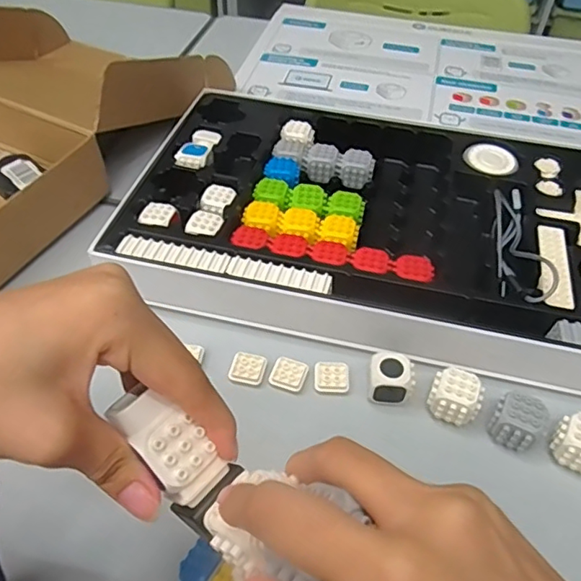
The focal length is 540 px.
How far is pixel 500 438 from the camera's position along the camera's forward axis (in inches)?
16.14

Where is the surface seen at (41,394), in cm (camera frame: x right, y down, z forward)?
(-8.7, 3.6, 19.0)

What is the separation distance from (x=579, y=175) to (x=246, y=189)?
1.122 feet

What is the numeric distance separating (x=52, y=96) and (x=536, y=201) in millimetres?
675

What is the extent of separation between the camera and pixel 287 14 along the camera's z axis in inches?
35.89

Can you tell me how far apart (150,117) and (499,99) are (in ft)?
1.50

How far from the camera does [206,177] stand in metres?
0.54

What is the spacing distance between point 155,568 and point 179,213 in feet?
0.99

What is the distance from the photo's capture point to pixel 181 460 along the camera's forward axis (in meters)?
0.22

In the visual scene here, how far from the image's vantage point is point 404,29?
0.86m

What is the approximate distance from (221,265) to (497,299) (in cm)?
23.1

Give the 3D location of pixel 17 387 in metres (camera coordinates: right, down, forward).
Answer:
(-0.094, 0.033, 0.187)

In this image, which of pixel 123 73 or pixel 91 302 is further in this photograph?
pixel 123 73

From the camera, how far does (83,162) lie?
0.53m

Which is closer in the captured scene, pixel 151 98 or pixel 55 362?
pixel 55 362

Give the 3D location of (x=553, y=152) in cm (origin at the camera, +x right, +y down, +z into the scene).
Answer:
(28.2, -14.8, 58.5)

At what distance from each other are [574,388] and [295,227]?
271 millimetres

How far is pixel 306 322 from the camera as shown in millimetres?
455

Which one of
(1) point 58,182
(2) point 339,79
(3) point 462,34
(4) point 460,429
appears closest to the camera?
(4) point 460,429

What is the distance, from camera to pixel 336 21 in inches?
34.68

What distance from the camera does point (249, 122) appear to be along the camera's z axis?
608 millimetres

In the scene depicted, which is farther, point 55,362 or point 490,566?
point 55,362

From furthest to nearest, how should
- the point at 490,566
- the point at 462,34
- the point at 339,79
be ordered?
the point at 462,34 > the point at 339,79 > the point at 490,566
